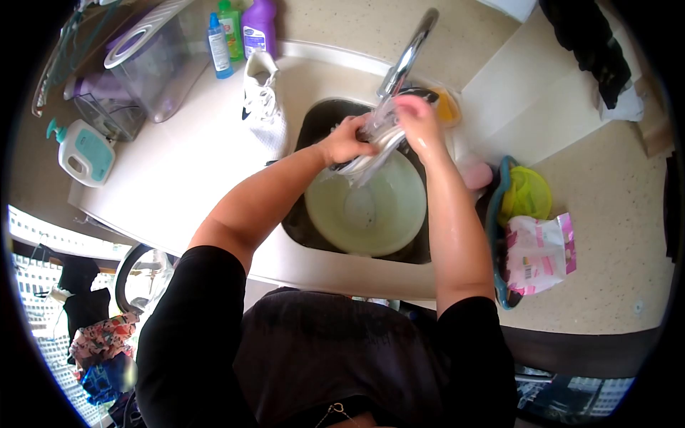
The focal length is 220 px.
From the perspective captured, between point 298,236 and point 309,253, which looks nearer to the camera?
point 309,253

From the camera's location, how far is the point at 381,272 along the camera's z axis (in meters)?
0.406

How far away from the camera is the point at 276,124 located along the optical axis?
0.394 meters

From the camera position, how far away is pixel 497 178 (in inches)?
20.14

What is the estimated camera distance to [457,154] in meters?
0.534

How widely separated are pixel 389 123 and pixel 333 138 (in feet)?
0.356

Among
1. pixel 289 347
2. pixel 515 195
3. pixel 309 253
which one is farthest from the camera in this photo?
pixel 515 195

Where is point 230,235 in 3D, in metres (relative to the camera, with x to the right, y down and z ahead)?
(-0.137, 0.034, 0.235)

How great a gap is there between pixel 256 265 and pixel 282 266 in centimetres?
5.4

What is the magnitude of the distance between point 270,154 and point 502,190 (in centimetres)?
51.0

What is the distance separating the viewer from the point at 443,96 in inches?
21.07

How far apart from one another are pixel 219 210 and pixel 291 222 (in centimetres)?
32.4

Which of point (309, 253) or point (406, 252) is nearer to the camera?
point (309, 253)

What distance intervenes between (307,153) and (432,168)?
0.619 ft

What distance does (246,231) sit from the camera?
0.832 feet

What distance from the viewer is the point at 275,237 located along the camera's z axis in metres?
0.396

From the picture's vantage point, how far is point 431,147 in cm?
27.7

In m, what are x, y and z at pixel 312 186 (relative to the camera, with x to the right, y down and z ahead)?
(-0.078, -0.048, 0.516)

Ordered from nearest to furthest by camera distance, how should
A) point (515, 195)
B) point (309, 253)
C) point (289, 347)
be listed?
1. point (289, 347)
2. point (309, 253)
3. point (515, 195)

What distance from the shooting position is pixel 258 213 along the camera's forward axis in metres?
0.266

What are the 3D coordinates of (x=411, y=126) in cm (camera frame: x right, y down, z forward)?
(9.3, -11.3, 28.6)

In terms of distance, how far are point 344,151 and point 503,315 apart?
1.967 ft

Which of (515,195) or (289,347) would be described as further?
(515,195)
